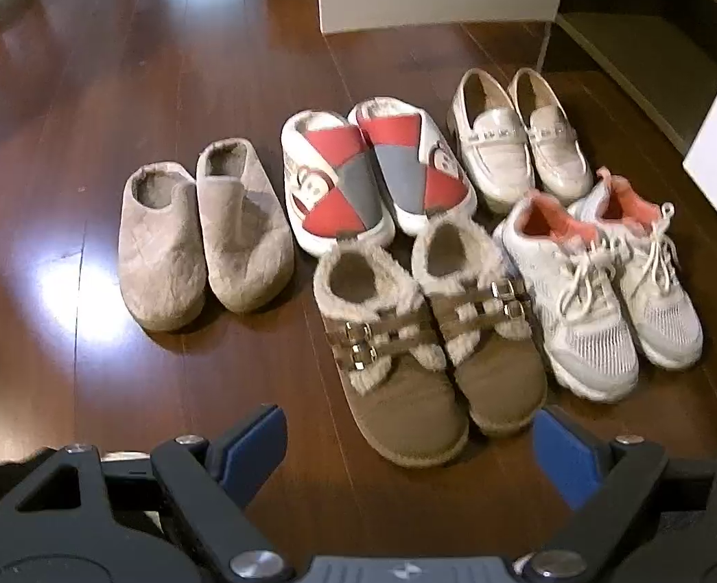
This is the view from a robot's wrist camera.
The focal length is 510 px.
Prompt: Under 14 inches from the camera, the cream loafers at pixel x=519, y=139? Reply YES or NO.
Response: NO

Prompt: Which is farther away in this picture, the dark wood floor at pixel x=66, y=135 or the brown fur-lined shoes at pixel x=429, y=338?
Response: The dark wood floor

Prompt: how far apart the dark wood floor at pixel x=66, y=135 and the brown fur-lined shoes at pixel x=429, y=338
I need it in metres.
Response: 0.732 metres

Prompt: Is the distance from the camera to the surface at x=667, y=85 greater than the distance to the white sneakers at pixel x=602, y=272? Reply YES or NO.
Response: YES

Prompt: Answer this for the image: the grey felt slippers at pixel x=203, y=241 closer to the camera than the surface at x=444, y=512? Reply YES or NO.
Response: NO

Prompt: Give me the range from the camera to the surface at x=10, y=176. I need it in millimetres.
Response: 725 millimetres

